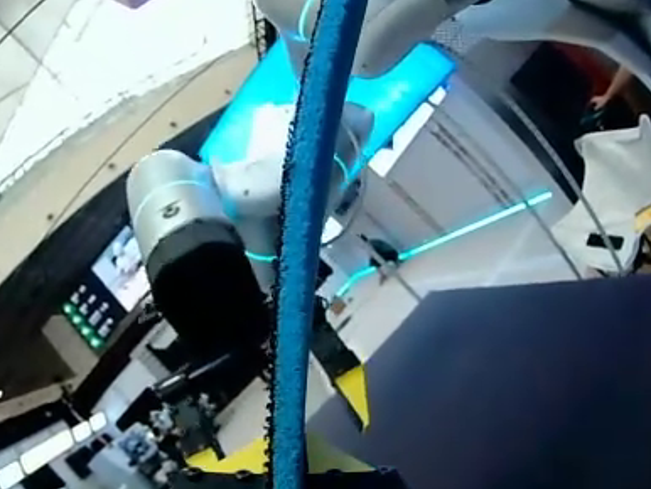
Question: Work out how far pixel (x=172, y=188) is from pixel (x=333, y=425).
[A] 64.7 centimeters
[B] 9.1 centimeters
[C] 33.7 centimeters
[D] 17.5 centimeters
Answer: [A]

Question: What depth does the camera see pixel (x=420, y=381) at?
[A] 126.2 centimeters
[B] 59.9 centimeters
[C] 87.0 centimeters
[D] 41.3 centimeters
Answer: [B]

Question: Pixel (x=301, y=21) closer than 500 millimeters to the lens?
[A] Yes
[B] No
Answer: [A]

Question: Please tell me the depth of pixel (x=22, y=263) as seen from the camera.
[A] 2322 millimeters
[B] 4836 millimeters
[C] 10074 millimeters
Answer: [B]

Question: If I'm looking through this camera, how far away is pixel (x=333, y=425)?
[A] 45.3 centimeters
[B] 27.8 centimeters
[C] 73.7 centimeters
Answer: [C]

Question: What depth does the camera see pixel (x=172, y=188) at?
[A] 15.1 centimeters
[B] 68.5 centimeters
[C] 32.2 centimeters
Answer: [C]

